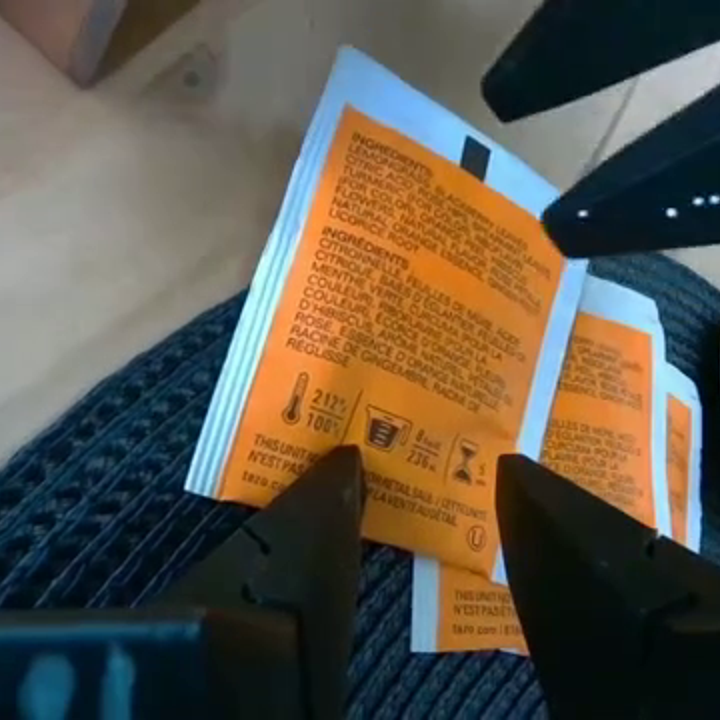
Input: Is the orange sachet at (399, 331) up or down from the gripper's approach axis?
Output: Up
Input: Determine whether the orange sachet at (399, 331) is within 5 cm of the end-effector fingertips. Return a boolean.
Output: True
